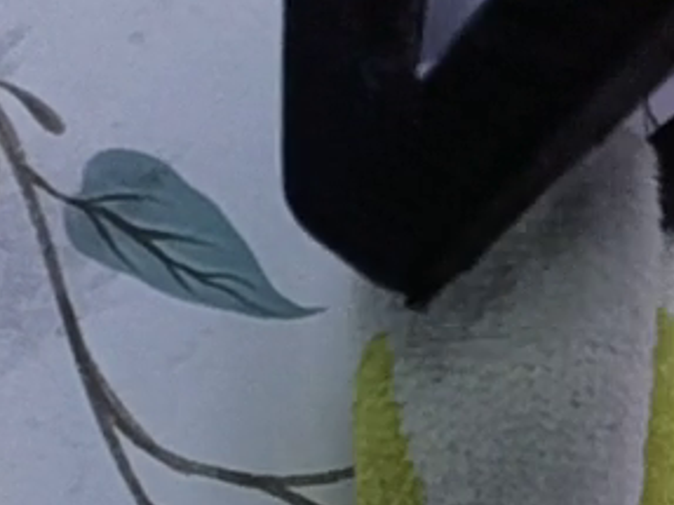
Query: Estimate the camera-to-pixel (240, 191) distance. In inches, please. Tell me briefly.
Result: The camera is separated from pixel (240, 191) by 3.8 inches.
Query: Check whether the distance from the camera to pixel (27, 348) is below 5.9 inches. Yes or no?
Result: Yes.
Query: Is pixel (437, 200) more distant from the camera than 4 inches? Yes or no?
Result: No.
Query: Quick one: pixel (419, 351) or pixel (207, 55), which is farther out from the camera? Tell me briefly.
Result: Between pixel (207, 55) and pixel (419, 351), the greater distance from the camera belongs to pixel (207, 55).
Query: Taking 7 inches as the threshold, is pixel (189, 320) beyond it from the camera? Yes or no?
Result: No.
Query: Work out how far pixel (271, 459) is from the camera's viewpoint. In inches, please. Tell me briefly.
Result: Along the camera's viewing axis, pixel (271, 459) is 3.6 inches out.
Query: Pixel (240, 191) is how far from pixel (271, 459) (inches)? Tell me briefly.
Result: The direct distance between pixel (271, 459) and pixel (240, 191) works out to 1.3 inches.
